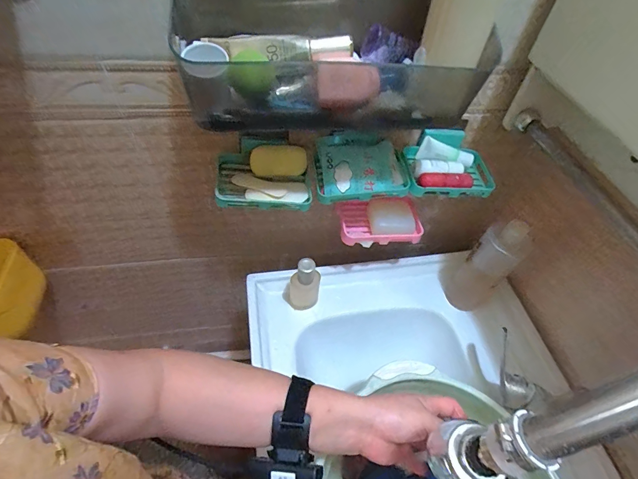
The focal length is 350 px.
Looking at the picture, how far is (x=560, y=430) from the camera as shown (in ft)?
0.644

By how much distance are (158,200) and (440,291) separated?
518 millimetres

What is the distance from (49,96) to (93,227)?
23.1 centimetres

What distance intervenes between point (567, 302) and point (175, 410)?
0.560 metres

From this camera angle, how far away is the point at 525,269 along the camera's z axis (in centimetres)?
58.3

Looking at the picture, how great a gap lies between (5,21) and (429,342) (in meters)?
0.695

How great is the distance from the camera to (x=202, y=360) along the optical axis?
353 millimetres

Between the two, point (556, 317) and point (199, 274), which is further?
point (199, 274)

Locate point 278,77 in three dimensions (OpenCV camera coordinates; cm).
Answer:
(-4.2, -16.9, 36.7)

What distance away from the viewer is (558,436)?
0.644 feet

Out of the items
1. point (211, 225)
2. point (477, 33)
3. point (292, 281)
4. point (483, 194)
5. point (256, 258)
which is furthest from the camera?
point (256, 258)

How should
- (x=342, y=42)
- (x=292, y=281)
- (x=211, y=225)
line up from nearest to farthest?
(x=342, y=42) < (x=292, y=281) < (x=211, y=225)

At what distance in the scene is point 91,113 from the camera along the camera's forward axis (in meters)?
0.431

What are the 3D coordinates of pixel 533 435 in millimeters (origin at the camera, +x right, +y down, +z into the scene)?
(124, 114, 204)

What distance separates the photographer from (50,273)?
2.140 ft

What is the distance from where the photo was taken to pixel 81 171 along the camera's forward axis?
0.493 metres

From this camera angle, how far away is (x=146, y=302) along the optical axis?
2.492 ft

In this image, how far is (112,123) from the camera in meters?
0.447

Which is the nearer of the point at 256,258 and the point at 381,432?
the point at 381,432

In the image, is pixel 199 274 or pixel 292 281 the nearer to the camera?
pixel 292 281

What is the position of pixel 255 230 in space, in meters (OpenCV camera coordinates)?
(-0.119, -0.017, 0.658)

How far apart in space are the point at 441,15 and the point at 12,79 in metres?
0.455

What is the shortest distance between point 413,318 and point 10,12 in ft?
2.149
